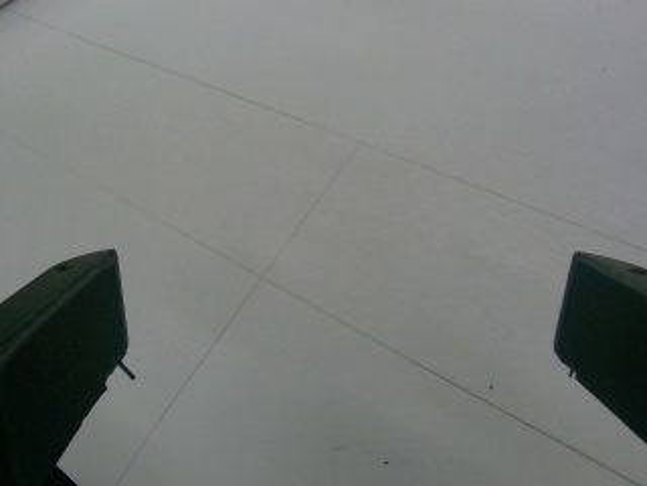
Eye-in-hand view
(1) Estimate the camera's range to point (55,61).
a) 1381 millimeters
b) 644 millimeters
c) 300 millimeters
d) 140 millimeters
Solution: c
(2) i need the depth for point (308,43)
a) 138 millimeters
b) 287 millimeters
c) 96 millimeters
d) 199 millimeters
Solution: b
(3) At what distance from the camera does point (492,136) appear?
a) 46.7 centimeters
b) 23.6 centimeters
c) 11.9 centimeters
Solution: b
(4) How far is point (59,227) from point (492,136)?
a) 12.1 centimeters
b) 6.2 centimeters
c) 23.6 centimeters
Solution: c
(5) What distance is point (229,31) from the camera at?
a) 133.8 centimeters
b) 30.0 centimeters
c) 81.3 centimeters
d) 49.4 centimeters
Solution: b
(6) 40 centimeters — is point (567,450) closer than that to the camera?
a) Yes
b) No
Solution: a
